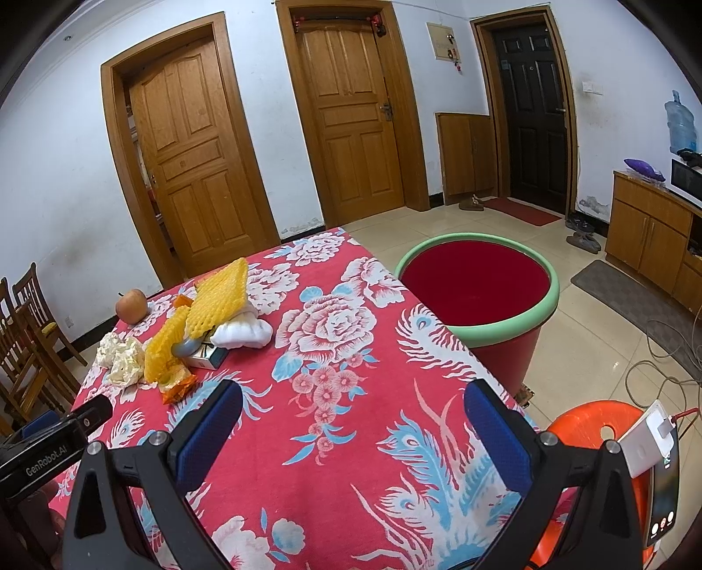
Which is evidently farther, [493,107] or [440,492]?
[493,107]

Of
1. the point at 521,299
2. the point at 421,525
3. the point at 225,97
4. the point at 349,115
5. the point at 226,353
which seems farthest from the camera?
the point at 349,115

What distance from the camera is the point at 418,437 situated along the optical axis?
167 mm

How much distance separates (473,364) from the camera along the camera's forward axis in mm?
207

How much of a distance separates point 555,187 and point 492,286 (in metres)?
2.330

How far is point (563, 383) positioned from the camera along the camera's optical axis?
0.666 m

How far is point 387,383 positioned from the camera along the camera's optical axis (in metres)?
0.211

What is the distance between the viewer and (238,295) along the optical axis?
0.251 meters

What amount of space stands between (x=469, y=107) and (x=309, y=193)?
1761 mm

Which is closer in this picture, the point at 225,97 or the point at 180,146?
the point at 225,97

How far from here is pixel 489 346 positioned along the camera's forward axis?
0.270m

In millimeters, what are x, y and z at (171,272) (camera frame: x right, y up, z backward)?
(-1383, 249, -1719)

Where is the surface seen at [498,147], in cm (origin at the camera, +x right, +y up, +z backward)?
(145.9, 157.4, -205.3)

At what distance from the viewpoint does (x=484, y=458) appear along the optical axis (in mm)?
141

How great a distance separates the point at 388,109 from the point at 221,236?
179.3cm

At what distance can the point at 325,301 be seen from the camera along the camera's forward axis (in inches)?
12.98

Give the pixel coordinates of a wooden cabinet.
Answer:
(650, 233)

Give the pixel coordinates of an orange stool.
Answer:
(601, 434)

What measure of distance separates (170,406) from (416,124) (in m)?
2.353

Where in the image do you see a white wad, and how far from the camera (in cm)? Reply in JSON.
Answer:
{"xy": [241, 333], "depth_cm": 24.5}
